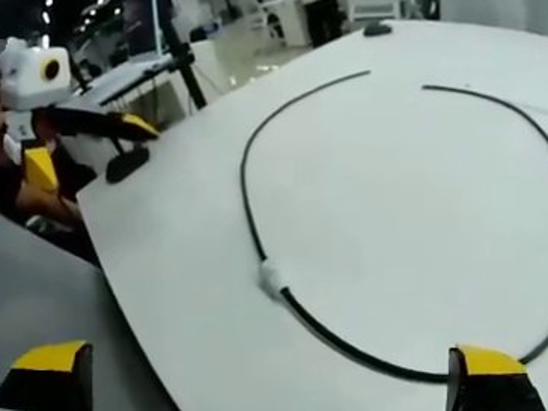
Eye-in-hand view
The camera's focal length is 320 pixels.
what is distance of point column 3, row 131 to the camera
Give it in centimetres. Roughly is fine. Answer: 23 centimetres
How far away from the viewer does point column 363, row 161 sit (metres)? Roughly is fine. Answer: 0.37 metres
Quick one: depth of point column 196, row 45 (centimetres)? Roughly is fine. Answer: 188 centimetres
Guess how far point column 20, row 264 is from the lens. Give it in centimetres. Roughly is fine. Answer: 26 centimetres
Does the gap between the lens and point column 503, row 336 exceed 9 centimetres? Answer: yes
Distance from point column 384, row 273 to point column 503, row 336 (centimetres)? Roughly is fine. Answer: 11 centimetres
